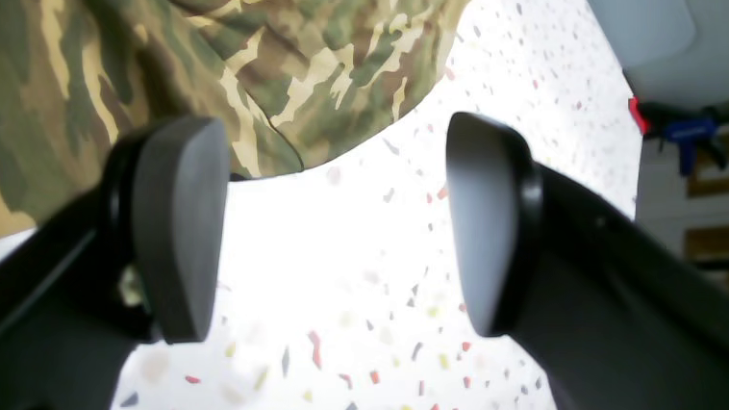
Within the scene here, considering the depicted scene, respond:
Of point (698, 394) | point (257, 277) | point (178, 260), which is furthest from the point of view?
point (257, 277)

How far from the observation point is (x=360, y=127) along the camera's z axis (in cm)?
35.1

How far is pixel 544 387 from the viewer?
1.567 ft

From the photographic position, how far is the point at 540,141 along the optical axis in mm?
553

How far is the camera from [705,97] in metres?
0.742

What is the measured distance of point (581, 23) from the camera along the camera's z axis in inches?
27.25

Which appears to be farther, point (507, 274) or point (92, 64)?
point (92, 64)

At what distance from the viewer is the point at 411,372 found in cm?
35.2

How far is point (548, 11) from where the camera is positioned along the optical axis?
0.628 metres

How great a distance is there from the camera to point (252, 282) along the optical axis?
0.896 ft

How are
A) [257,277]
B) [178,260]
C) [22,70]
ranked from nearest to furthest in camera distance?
[178,260]
[22,70]
[257,277]

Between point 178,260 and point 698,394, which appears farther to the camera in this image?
point 178,260

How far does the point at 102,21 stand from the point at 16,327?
0.205 m

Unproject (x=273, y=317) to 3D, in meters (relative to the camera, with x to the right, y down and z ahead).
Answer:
(-0.048, 0.059, 0.281)

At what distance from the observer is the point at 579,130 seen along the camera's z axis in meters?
0.630

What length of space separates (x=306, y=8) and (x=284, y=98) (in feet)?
0.222

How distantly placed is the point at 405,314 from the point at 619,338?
0.957 feet

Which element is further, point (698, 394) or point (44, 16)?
point (44, 16)

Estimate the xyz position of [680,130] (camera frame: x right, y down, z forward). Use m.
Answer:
(0.450, -0.108, 0.774)

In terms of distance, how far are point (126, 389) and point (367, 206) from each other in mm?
178

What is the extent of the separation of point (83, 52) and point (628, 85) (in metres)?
0.767

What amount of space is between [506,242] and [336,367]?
0.785 ft

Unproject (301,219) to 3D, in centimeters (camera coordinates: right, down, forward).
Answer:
(-3.6, 0.8, 30.1)
